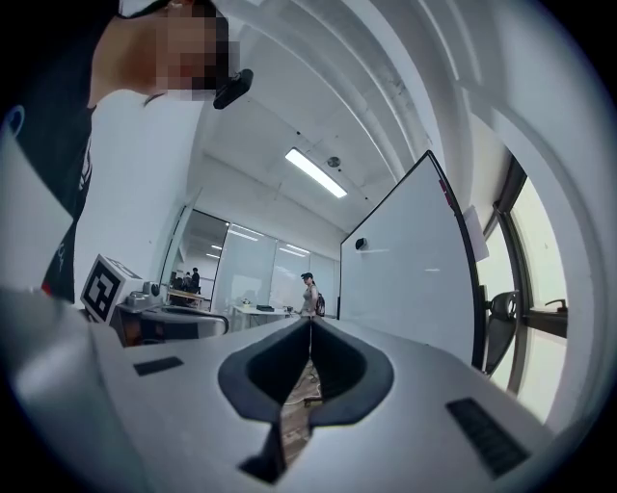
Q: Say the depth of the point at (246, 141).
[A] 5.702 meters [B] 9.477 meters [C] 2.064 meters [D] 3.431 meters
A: C
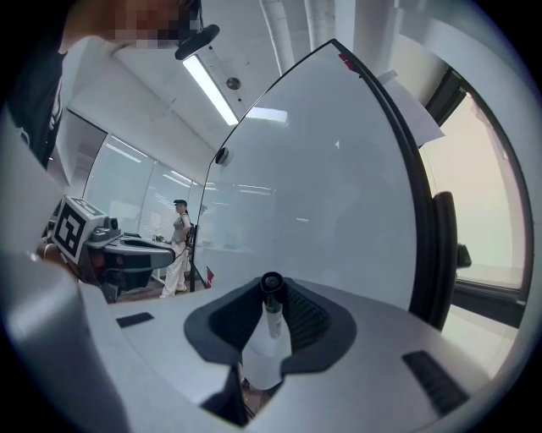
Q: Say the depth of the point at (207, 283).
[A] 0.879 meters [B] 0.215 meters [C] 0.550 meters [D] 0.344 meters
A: C
